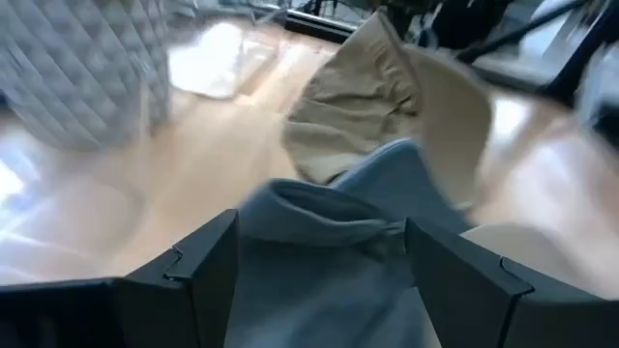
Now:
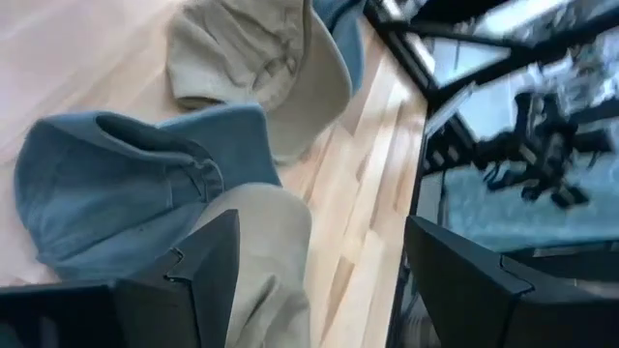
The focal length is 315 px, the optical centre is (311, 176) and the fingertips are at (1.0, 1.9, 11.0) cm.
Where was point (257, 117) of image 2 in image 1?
[414, 155]
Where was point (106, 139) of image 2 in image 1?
[289, 212]
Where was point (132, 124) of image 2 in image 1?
[305, 189]
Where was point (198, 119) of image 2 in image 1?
[363, 169]
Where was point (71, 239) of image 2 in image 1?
out of view
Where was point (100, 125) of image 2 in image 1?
[278, 193]
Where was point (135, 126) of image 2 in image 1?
[310, 190]
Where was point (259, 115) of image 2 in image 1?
[415, 152]
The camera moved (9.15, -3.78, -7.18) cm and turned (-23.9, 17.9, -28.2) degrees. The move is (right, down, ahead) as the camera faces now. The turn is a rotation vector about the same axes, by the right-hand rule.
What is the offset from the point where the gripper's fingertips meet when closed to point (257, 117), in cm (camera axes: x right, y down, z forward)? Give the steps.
In image 1: (414, 155)
Lens distortion: small
Without the rotation = (414, 155) rotated by (23.9, -17.9, 28.2) degrees = (350, 53)
Disparity in x = 350 - 257 = 93 px
Pixels from centre = 350 - 311 = 39 px
Depth = (focal length × move right - pixels from centre × move ahead) / disparity = (315 × 9.15 - 39 × (-7.18)) / 93 = (2882.25 - (-280.02)) / 93 = 3162.27 / 93 = 34.0 cm
Right of the camera = (x - centre x) × depth / focal length = (257 - 311) × 34.0 / 315 = -5.8 cm
Down from the camera = (y - centre y) × depth / focal length = (117 - 176) × 34.0 / 315 = -6.4 cm
Offset = (right, down, depth) - fingertips = (-5.8, -6.4, 34.0) - (1.0, 1.9, 11.0) = (-6.8, -8.3, 23.0) cm
Is that point where the fingertips would close? no
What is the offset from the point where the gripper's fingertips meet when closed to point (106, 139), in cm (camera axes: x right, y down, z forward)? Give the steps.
In image 1: (289, 212)
Lens distortion: small
Without the rotation = (289, 212) rotated by (23.9, -17.9, 28.2) degrees = (202, 36)
Disparity in y = 36 - 139 = -103 px
Pixels from centre = 36 - 176 = -140 px
Depth = (focal length × move down - pixels from centre × move ahead) / disparity = (315 × (-3.78) - (-140) × (-7.18)) / (-103) = (-1190.7 - 1005.2) / (-103) = -2195.9 / (-103) = 21.3 cm
Right of the camera ≈ -14.0 cm
Down from the camera ≈ -2.6 cm
Offset = (right, down, depth) - fingertips = (-14.0, -2.6, 21.3) - (1.0, 1.9, 11.0) = (-15.0, -4.5, 10.3) cm
Is that point where the fingertips would close? no
